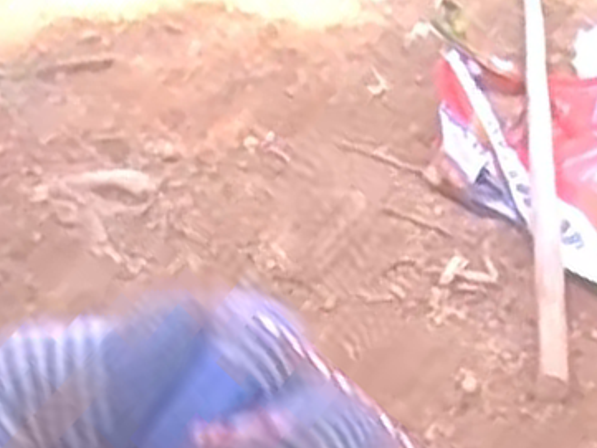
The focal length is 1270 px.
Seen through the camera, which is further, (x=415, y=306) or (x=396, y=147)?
(x=396, y=147)

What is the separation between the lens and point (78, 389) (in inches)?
7.37

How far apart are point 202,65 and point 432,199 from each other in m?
0.452

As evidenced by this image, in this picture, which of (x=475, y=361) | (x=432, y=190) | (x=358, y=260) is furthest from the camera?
(x=432, y=190)

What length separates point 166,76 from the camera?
1824 mm

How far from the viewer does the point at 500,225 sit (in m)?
1.571

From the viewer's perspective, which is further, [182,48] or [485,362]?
[182,48]

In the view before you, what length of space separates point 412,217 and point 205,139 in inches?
12.10

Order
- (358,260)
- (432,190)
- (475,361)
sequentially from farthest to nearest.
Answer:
(432,190), (358,260), (475,361)

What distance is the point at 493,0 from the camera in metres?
2.271

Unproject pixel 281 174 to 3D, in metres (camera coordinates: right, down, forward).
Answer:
(-0.021, -0.064, 1.643)

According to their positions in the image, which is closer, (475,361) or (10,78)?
(475,361)

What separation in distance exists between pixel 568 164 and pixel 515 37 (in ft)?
1.546

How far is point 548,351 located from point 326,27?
2.990 ft

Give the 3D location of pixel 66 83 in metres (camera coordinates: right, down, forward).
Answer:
(-0.319, -0.194, 1.789)

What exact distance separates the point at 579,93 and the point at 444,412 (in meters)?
0.809

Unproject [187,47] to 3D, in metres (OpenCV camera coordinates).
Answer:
(-0.164, -0.263, 1.916)

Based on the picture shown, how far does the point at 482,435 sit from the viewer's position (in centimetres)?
124.1

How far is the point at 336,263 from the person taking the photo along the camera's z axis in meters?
1.460

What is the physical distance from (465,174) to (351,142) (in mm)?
171

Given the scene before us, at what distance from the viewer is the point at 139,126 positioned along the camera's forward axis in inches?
67.55

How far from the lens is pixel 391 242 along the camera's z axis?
1518mm

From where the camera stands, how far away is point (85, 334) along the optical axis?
19.1 cm
